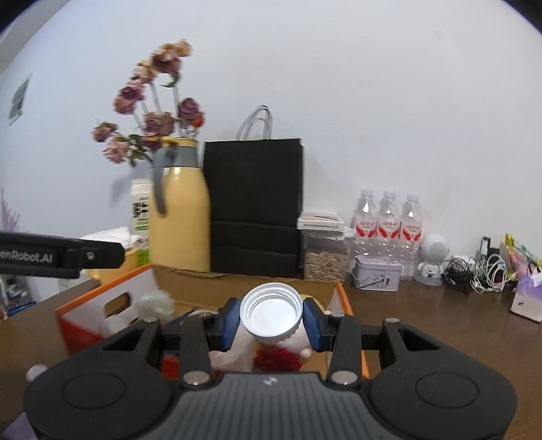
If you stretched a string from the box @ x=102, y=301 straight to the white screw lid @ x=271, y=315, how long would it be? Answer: 10.7 in
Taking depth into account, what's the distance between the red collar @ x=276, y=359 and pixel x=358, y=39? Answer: 32.4 in
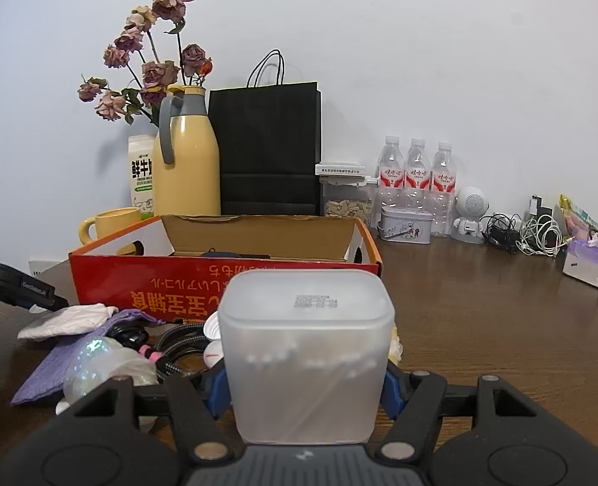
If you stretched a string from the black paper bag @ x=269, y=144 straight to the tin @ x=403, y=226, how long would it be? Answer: 12.9 in
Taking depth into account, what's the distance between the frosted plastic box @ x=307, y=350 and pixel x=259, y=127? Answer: 25.2 in
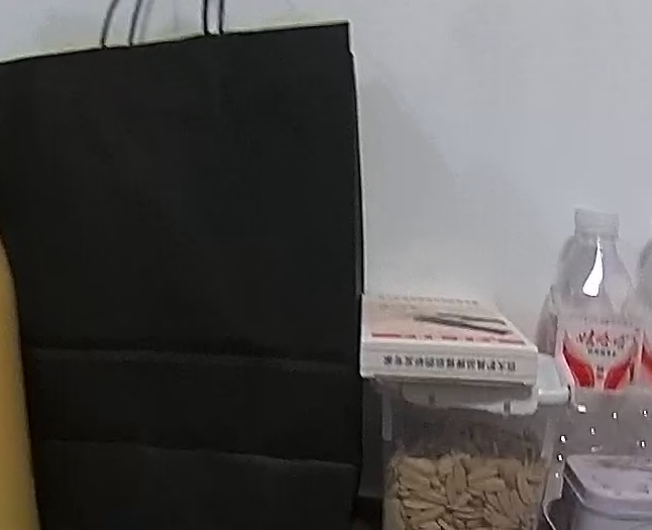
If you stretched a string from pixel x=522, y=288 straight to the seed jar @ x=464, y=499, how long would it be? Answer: 7.2 in
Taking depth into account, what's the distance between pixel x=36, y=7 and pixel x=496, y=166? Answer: 14.7 in
